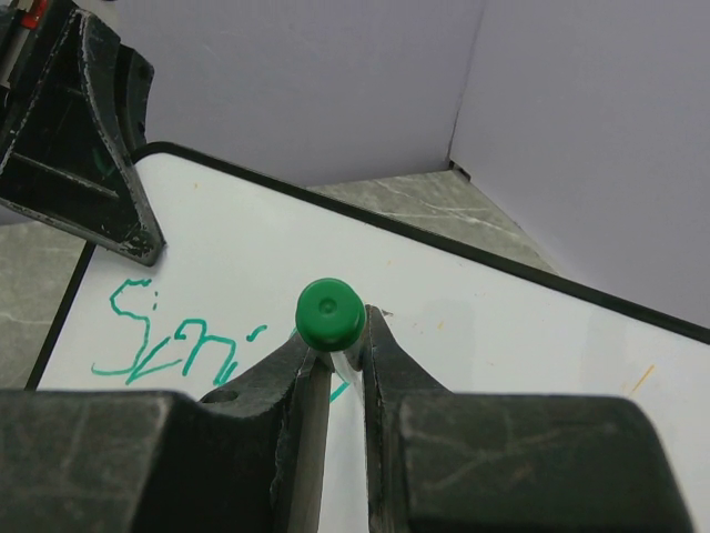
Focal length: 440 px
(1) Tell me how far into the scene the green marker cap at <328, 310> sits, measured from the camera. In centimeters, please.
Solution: 9.6 cm
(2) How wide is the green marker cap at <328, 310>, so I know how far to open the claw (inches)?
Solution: 0.6 in
